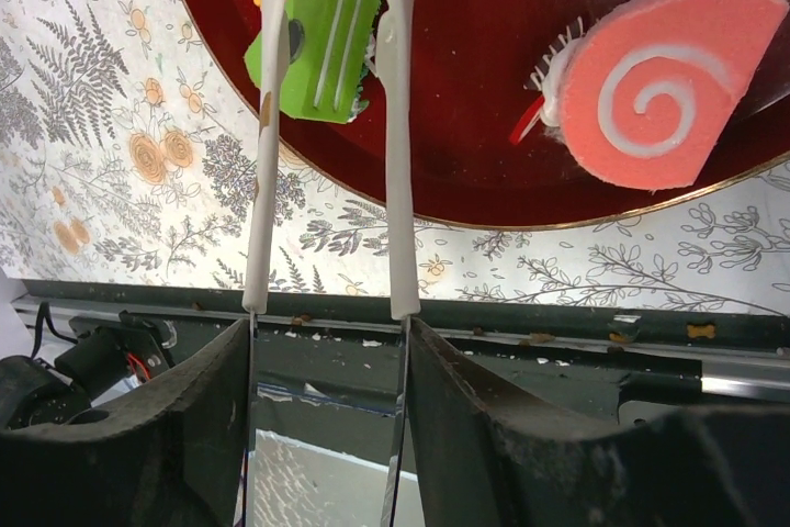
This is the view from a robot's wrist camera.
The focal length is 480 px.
Query: Horizontally speaking, is the red tray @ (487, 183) right of the tool tip?
Result: yep
Query: From the fingertips, how far forward (along the gripper axis) is the red tray (meters)? Leave out the unit.
Result: 0.088
Query: How much farther forward along the gripper's pointing direction is the pink swirl roll than the fingertips (meters)? Leave out the unit.
Result: 0.051
